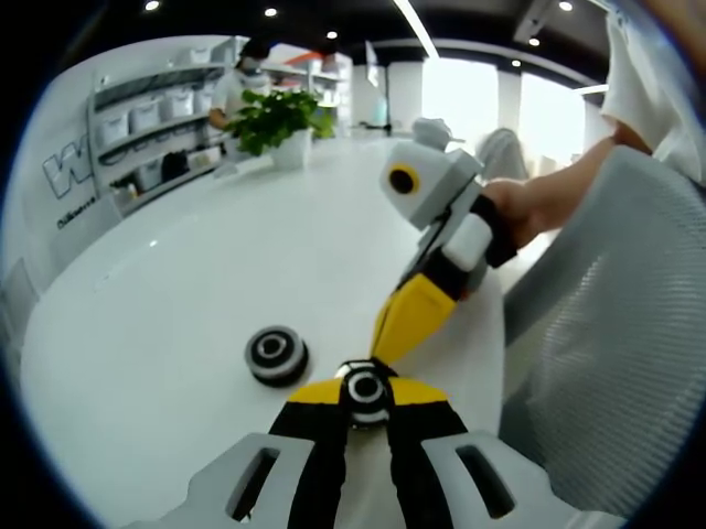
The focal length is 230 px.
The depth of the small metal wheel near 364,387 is 0.119 m.
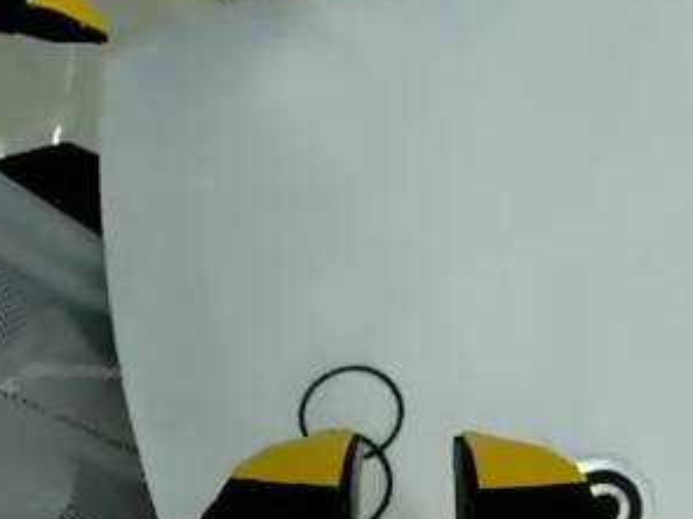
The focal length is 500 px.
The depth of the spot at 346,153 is 0.302 m.
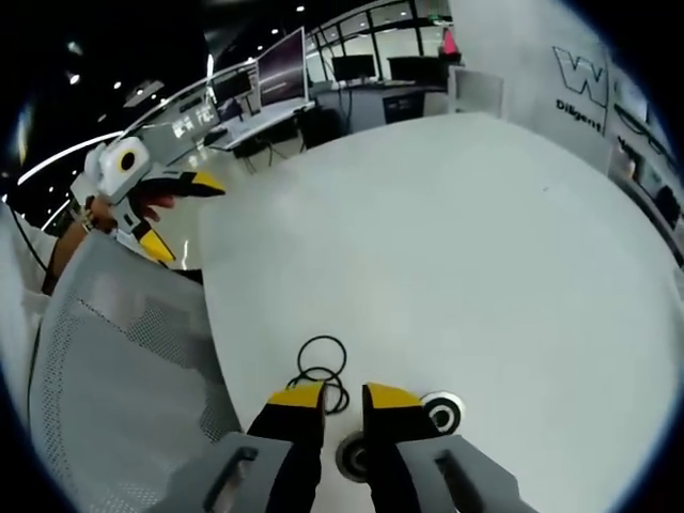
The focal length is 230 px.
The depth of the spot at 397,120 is 1.752 m.
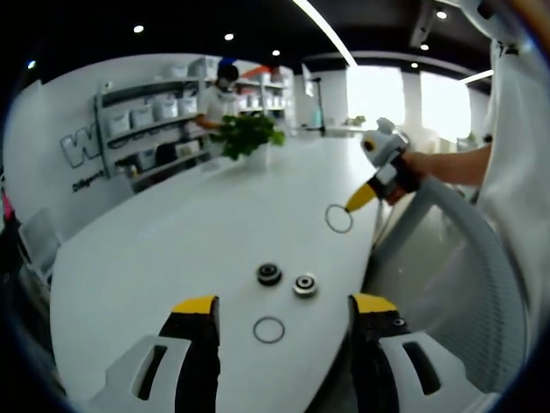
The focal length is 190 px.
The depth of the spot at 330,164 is 0.903 m.
